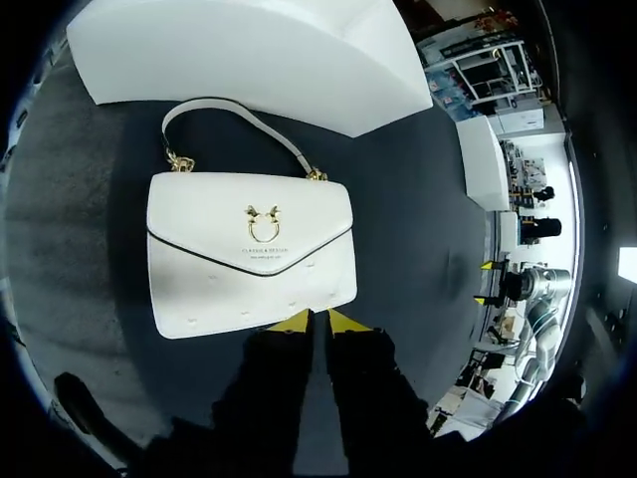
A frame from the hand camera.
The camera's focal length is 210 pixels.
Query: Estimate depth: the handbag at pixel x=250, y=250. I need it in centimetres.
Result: ~16.0 cm.
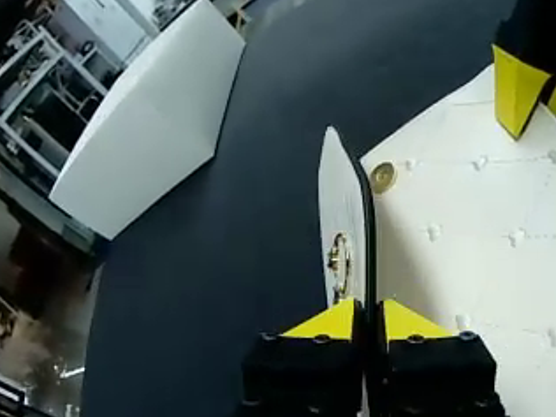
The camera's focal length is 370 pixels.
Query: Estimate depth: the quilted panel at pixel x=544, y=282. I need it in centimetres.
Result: ~11.1 cm.
